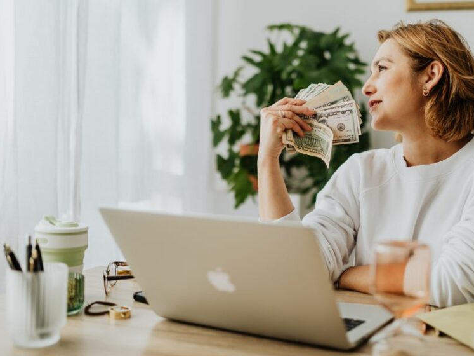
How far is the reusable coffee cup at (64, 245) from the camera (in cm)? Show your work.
Opposite edges: (34, 237), (88, 237)
Real size across the line of sight ~ 9.8 cm
Size in the image = 88 - 34 = 54 px
Focal length ~ 580 px
Depth = focal length * real size / size in the image = 580 * 9.8 / 54 = 105.3 cm
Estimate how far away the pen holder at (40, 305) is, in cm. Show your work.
Opposite edges: (45, 262), (45, 347)
Real size across the line of sight ~ 11.6 cm
Size in the image = 347 - 262 = 85 px
Depth = focal length * real size / size in the image = 580 * 11.6 / 85 = 79.2 cm
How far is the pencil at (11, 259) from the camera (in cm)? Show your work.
Opposite edges: (5, 243), (16, 271)
Real size across the line of sight ~ 4.4 cm
Size in the image = sqrt((16 - 5)**2 + (271 - 243)**2) = 30 px
Depth = focal length * real size / size in the image = 580 * 4.4 / 30 = 85.1 cm
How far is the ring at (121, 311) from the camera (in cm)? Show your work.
Opposite edges: (108, 312), (131, 312)
Real size across the line of sight ~ 3.8 cm
Size in the image = 131 - 108 = 23 px
Depth = focal length * real size / size in the image = 580 * 3.8 / 23 = 95.8 cm
